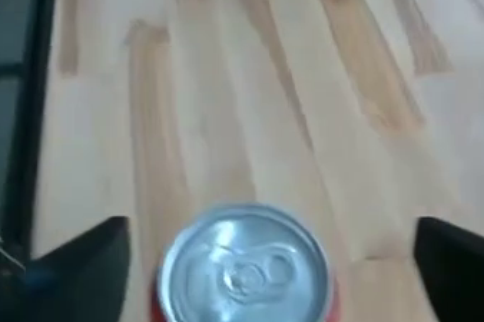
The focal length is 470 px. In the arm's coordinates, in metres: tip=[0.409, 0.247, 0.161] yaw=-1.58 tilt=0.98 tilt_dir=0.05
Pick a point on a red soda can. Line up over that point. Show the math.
Red soda can: pixel (247, 292)
Spot straight below the gripper: (286, 302)
Error right in the image ≈ -0.012 m
Error up in the image ≈ 0.003 m
Image right, in the arm's axes = (cos(yaw), sin(yaw)) = (cos(-1.58), sin(-1.58)) = (-0.009, -1.000)
Image up, in the arm's axes = (-sin(yaw), cos(yaw)) = (1.000, -0.009)
Move = error right × image right + error up × image up = -0.012 × (-0.009, -1.000) + 0.003 × (1.000, -0.009) = (0.003, 0.012) m
New position = tip + move = (0.409, 0.247) + (0.003, 0.012) = (0.412, 0.259) m
Distance to move = √(0.003² + 0.012²) = 0.012 m
Lined up to begin with (within 0.02 m)? 0.012 < 0.02, so yes
